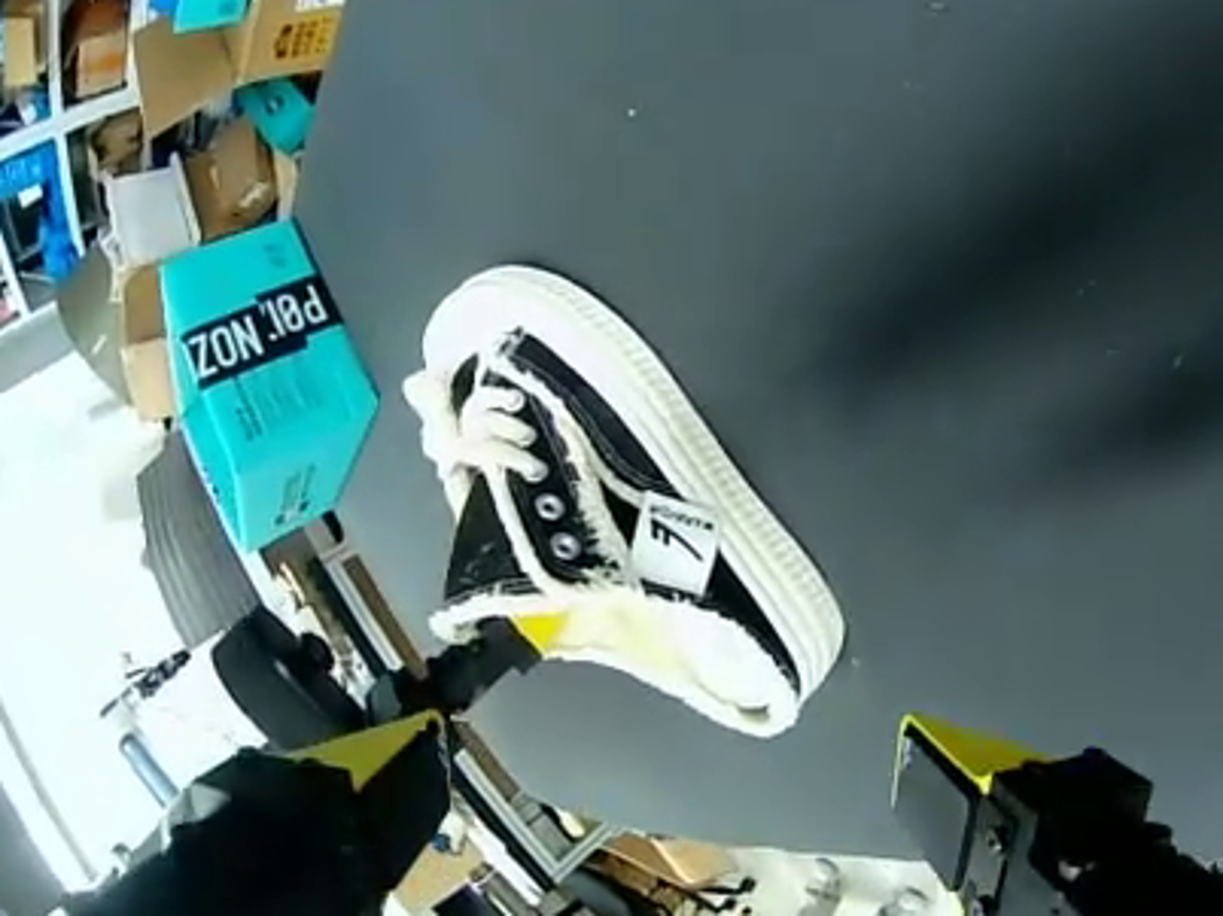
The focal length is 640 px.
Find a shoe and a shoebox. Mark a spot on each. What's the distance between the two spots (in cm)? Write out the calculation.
Shoe: at (616, 534), depth ~ 24.7 cm
Shoebox: at (272, 388), depth ~ 45.5 cm
Difference in the image plane ~ 32.1 cm
Depth difference = 45.5 - 24.7 = 20.8 cm
Total distance = sqrt(difference in the image plane**2 + depth difference**2) = sqrt(32.1**2 + 20.8**2) = 38.2 cm
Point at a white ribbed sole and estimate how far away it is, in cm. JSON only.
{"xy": [503, 299], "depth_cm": 28.0}
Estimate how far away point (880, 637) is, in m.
0.266
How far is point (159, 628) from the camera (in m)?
2.258
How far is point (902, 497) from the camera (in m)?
0.231
